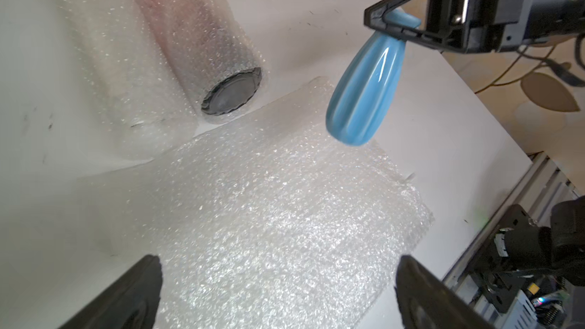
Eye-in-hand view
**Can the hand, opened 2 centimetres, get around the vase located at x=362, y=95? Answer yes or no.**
no

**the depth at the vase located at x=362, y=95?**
around 23.3 centimetres

